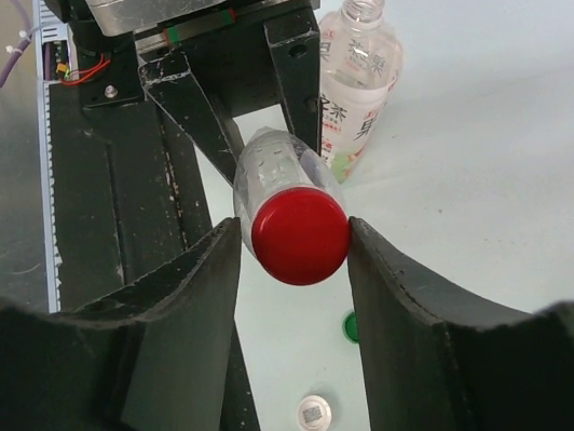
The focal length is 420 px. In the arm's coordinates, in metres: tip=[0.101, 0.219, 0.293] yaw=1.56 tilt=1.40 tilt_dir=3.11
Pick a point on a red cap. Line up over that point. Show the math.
Red cap: pixel (299, 233)
Where the gripper would land: (292, 224)
Offset right in the image: about 0.000 m
Offset up in the image: about -0.010 m
Image right, in the arm's axes = (cos(yaw), sin(yaw)) = (cos(1.56), sin(1.56)) = (0.011, 1.000)
Image up, in the arm's axes = (-sin(yaw), cos(yaw)) = (-1.000, 0.011)
Move = offset right * image right + offset up * image up = 0.000 * (0.011, 1.000) + (-0.010) * (-1.000, 0.011) = (0.010, 0.000) m
New position = tip + move = (0.101, 0.219) + (0.010, 0.000) = (0.111, 0.219) m
Distance to move = sqrt(0.010^2 + 0.000^2) = 0.010 m
Lined up to begin with (within 0.02 m)? 0.010 < 0.02, so yes
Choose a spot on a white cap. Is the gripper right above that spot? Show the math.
White cap: pixel (314, 414)
Where the gripper would land: (292, 224)
Offset right in the image: about 0.043 m
Offset up in the image: about -0.061 m
Image right, in the arm's axes = (cos(yaw), sin(yaw)) = (cos(1.56), sin(1.56)) = (0.011, 1.000)
Image up, in the arm's axes = (-sin(yaw), cos(yaw)) = (-1.000, 0.011)
Move = offset right * image right + offset up * image up = 0.043 * (0.011, 1.000) + (-0.061) * (-1.000, 0.011) = (0.061, 0.042) m
New position = tip + move = (0.101, 0.219) + (0.061, 0.042) = (0.162, 0.261) m
Distance to move = sqrt(0.061^2 + 0.042^2) = 0.074 m
Lined up (within 0.02 m)? 0.074 >= 0.02, so no
